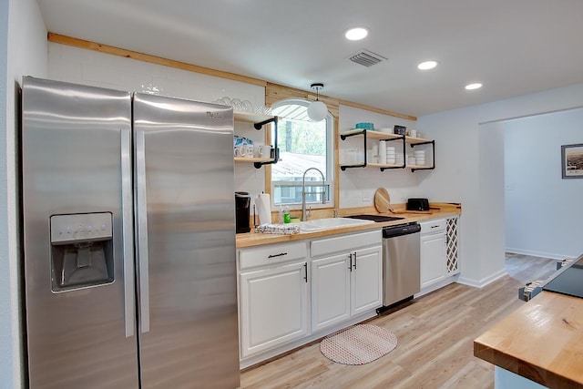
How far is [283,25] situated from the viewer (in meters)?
1.84

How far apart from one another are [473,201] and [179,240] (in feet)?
12.0

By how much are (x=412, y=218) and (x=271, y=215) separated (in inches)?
62.0

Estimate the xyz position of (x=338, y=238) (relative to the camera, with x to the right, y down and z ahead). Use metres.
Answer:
(0.40, 0.37, 2.55)

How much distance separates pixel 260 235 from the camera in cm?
221

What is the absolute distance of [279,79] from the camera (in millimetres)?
2785

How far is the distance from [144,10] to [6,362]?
70.0 inches

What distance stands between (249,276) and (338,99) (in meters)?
2.29

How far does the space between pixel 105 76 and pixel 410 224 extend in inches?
119

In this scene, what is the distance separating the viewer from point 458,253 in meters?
3.90

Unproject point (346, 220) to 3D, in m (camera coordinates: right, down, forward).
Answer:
(0.59, 0.28, 3.19)

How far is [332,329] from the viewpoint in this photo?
264cm

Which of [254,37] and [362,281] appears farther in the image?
[362,281]

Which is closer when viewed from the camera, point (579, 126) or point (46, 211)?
point (46, 211)

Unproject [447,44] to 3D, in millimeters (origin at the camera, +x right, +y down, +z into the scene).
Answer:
(1098, -1056, 2105)

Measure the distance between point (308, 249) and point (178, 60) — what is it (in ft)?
5.87

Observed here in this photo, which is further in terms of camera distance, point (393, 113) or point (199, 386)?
point (393, 113)

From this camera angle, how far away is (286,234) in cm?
224

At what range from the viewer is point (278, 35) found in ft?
6.40

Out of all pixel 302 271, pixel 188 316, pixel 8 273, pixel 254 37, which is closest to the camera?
pixel 8 273

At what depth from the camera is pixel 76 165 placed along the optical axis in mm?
1357

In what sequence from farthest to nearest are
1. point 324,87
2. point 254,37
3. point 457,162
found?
1. point 457,162
2. point 324,87
3. point 254,37

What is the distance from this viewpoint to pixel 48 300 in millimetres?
1310
